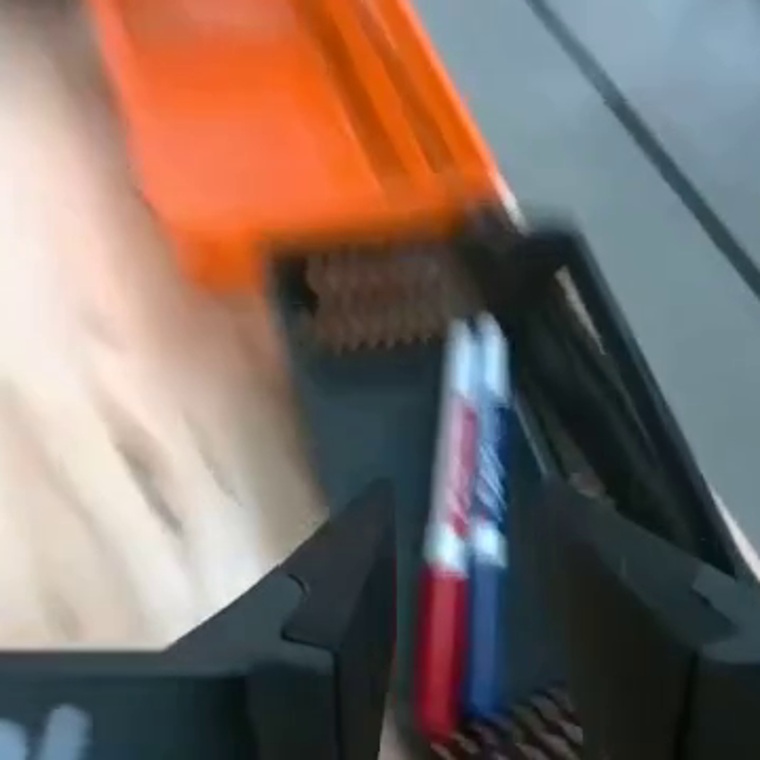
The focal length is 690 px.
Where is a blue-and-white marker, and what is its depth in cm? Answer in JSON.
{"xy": [492, 389], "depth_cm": 25.0}
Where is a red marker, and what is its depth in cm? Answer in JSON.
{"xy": [442, 636], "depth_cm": 20.6}
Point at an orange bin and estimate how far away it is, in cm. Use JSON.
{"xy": [300, 134], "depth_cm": 28.2}
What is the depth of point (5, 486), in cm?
19.5
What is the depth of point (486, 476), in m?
0.235
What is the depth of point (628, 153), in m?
1.762
